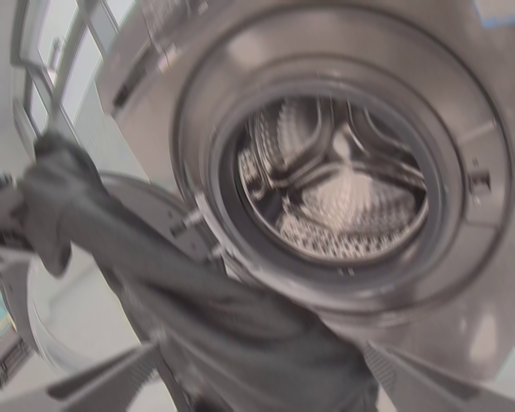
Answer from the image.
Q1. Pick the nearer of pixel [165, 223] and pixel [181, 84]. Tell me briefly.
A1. Pixel [181, 84] is closer.

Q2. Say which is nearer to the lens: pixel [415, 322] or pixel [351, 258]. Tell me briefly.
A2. Looks like pixel [415, 322].

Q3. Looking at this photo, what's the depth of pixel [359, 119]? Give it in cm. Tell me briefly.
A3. About 44.0 cm.

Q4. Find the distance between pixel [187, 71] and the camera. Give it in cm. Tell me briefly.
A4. Maybe 25.5 cm.

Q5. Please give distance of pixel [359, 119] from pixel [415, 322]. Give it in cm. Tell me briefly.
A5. About 39.6 cm apart.

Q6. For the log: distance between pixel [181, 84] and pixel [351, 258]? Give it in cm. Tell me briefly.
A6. About 37.4 cm.

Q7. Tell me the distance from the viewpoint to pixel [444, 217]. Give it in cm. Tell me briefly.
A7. It's about 19.6 cm away.

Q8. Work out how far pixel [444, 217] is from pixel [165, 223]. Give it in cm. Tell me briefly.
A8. They're about 37.6 cm apart.

